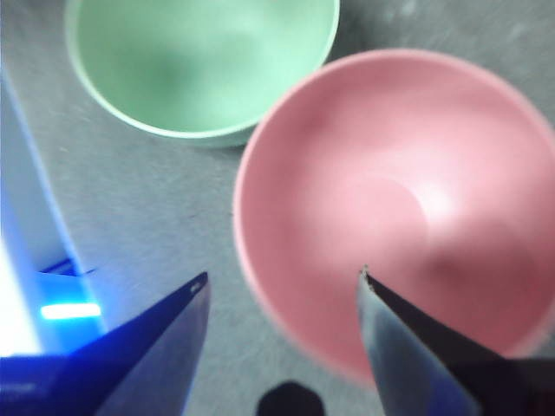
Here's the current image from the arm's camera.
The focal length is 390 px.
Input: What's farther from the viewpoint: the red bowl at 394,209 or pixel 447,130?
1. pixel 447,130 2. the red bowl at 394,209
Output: 2.
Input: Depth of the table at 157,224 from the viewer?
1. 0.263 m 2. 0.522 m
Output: 1.
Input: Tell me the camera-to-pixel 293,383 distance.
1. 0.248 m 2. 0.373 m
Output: 1.
